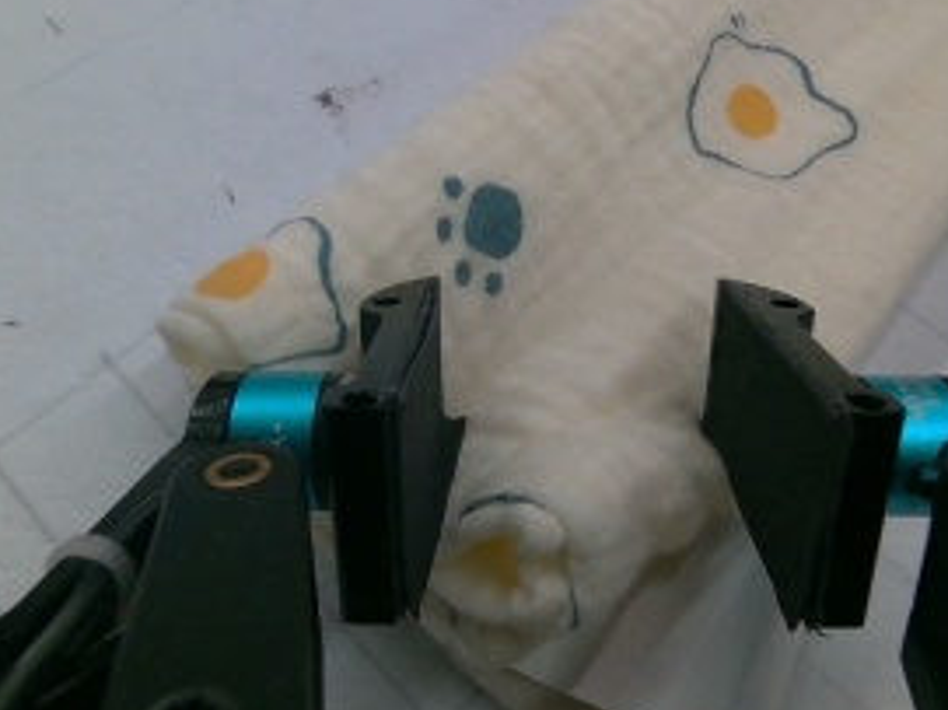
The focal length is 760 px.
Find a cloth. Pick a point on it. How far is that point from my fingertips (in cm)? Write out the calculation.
Where the fingertips would meet: pixel (573, 350), depth ~ 11.2 cm
Cloth: pixel (746, 124), depth ~ 12.9 cm
Ahead = object depth - fingertip depth = 12.9 - 11.2 = 1.7 cm
Right of the fingertips ~ 3.1 cm
Down from the fingertips ~ -3.8 cm
Total distance = sqrt(ahead**2 + right**2 + down**2) = sqrt(1.7**2 + 3.1**2 + (-3.8)**2) = 5.2 cm
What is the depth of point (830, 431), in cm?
6.8
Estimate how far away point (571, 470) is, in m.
0.086
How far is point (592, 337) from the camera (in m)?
0.100
